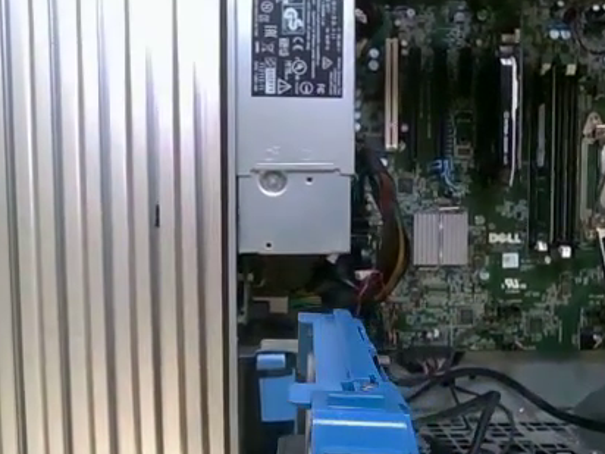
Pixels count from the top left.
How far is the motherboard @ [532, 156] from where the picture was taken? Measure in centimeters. I'd say 48.4cm.
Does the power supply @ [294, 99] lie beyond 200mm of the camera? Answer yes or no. Yes
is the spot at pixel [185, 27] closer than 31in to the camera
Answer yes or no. Yes
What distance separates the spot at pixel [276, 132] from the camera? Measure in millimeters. Estimated at 334mm.
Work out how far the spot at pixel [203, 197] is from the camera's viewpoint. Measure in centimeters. 51.8cm from the camera.
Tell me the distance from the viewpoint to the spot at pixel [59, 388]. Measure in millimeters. The depth is 501mm.
